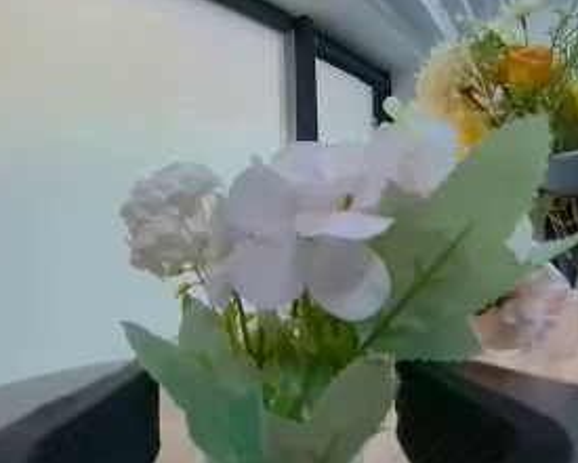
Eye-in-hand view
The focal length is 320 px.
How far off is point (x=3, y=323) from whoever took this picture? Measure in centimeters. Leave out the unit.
58.5
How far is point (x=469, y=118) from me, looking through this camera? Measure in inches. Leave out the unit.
7.4
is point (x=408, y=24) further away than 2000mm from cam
no
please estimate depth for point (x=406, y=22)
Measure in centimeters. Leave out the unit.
145.7
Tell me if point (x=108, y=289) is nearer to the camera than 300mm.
no
